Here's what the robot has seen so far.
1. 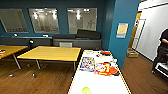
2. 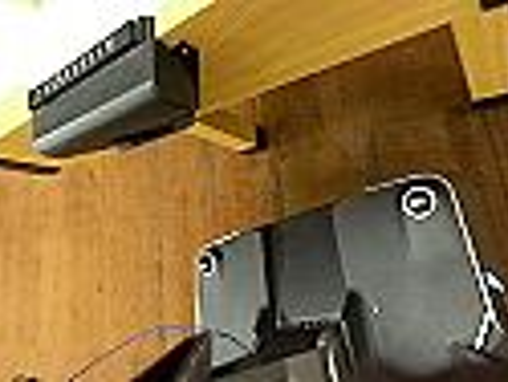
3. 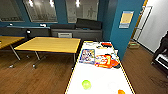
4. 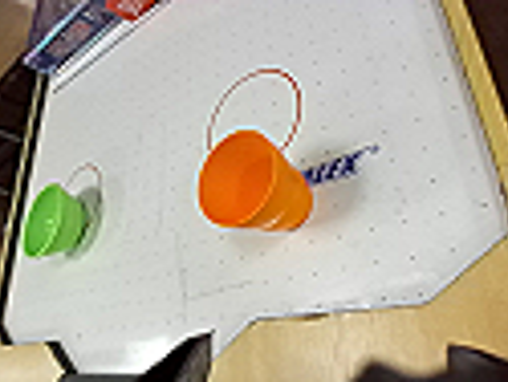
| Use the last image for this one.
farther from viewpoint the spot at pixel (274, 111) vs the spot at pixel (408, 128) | The spot at pixel (274, 111). |
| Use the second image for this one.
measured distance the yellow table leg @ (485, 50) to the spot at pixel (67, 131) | 655 mm. |
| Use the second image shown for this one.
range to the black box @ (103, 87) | 341 mm. |
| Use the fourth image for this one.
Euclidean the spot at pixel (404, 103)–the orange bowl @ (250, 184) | 147 mm. |
